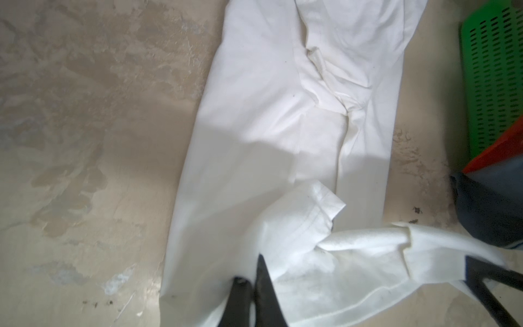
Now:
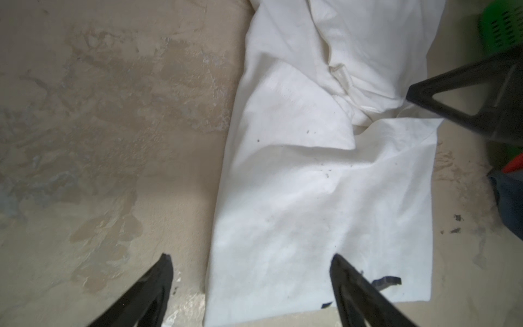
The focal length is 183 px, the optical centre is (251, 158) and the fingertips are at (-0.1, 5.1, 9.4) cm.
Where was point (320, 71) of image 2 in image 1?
[298, 53]
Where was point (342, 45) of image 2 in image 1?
[320, 29]
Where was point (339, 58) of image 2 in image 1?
[315, 42]
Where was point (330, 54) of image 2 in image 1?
[307, 36]
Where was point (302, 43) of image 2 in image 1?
[282, 23]
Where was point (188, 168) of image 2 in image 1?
[157, 130]
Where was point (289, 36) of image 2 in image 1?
[270, 14]
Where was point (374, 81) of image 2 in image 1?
[348, 68]
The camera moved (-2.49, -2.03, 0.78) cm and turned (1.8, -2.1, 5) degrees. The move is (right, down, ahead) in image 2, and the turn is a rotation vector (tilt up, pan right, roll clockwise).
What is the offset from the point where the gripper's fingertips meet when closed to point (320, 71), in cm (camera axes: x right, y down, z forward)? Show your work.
Same point in image 1: (298, 53)
Lens distortion: small
Without the rotation = (298, 53) rotated by (-1.8, 2.1, -5) degrees = (295, 56)
Shift in x = 295 - 320 = -25 px
Pixels from centre = 295 - 251 = 44 px
Depth = (focal length * move right - pixels from centre * move ahead) / shift = (183 * (-2.49) - 44 * 0.78) / (-25) = (-455.67 - 34.32) / (-25) = -489.99 / (-25) = 19.6 cm
Right of the camera ~ 7.5 cm
Down from the camera ~ -8.7 cm
Offset = (right, down, depth) - fingertips = (7.5, -8.7, 19.6) - (-0.1, 5.1, 9.4) = (7.6, -13.8, 10.2) cm
Between the fingers? no
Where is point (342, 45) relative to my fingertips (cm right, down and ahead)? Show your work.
Same point in image 1: (320, 29)
Lens distortion: small
Without the rotation = (320, 29) rotated by (-1.8, 2.1, -5) degrees = (315, 30)
Shift in x = 315 - 342 = -27 px
Pixels from centre = 315 - 251 = 64 px
Depth = (focal length * move right - pixels from centre * move ahead) / shift = (183 * (-2.49) - 64 * 0.78) / (-27) = (-455.67 - 49.92) / (-27) = -505.59 / (-27) = 18.7 cm
Right of the camera ~ 9.4 cm
Down from the camera ~ -10.8 cm
Offset = (right, down, depth) - fingertips = (9.4, -10.8, 18.7) - (-0.1, 5.1, 9.4) = (9.5, -15.9, 9.3) cm
Between the fingers? no
